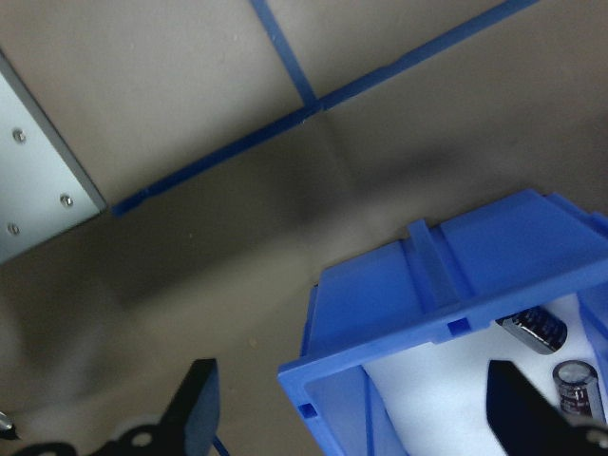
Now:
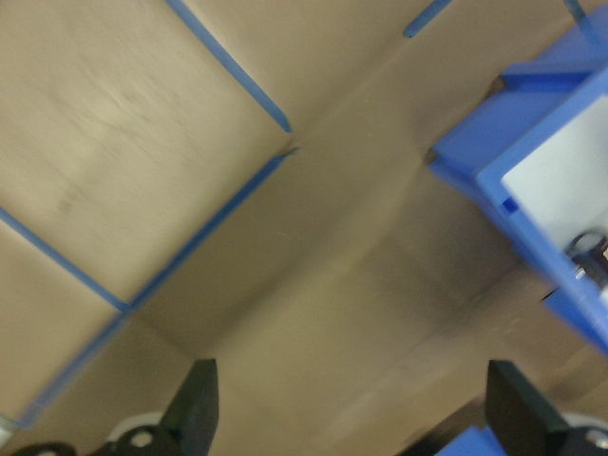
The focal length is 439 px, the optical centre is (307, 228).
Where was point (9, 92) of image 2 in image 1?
out of view
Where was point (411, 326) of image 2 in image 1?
out of view
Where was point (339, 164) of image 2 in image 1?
out of view
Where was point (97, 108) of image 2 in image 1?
out of view
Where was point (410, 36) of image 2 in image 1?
out of view
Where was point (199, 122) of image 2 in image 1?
out of view
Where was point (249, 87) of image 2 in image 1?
out of view
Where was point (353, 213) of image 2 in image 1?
out of view
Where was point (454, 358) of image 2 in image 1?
out of view
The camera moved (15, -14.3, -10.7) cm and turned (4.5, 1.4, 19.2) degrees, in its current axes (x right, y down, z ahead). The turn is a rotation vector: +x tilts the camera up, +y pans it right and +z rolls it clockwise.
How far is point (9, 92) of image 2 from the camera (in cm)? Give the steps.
Match in image 1: out of view, so can't triangulate
Estimated depth ≈ 36.4 cm
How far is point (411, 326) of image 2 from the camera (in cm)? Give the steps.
Match in image 1: out of view, so can't triangulate
Estimated depth ≈ 45.0 cm
